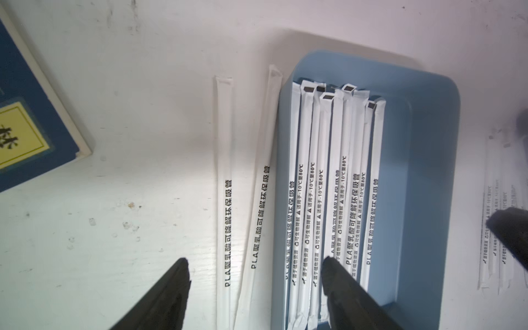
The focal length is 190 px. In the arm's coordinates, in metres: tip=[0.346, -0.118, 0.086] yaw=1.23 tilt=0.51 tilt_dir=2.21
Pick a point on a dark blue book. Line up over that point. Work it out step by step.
Dark blue book: pixel (44, 129)
Going straight down, the gripper lands at: (236, 217)
Error right in the image ~ -0.125 m
Error up in the image ~ 0.069 m
Image right, in the arm's axes = (cos(yaw), sin(yaw)) = (cos(1.23), sin(1.23)) = (0.334, 0.942)
Image up, in the arm's axes = (-sin(yaw), cos(yaw)) = (-0.942, 0.334)
Move = error right * image right + error up * image up = -0.125 * (0.334, 0.942) + 0.069 * (-0.942, 0.334) = (-0.107, -0.095) m
Goal = tip + move = (0.346, -0.118) + (-0.107, -0.095) = (0.239, -0.213) m
Length of the move = sqrt((-0.107)**2 + (-0.095)**2) = 0.143 m
Lined up to begin with (within 0.02 m)? 0.143 >= 0.02, so no
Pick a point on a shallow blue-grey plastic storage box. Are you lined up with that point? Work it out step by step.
Shallow blue-grey plastic storage box: pixel (422, 110)
Going straight down, the gripper lands at: (236, 217)
Error right in the image ~ 0.211 m
Error up in the image ~ 0.099 m
Image right, in the arm's axes = (cos(yaw), sin(yaw)) = (cos(1.23), sin(1.23)) = (0.334, 0.942)
Image up, in the arm's axes = (-sin(yaw), cos(yaw)) = (-0.942, 0.334)
Move = error right * image right + error up * image up = 0.211 * (0.334, 0.942) + 0.099 * (-0.942, 0.334) = (-0.023, 0.232) m
Goal = tip + move = (0.346, -0.118) + (-0.023, 0.232) = (0.323, 0.114) m
Length of the move = sqrt((-0.023)**2 + 0.232**2) = 0.233 m
Lined up (within 0.02 m)? 0.233 >= 0.02, so no
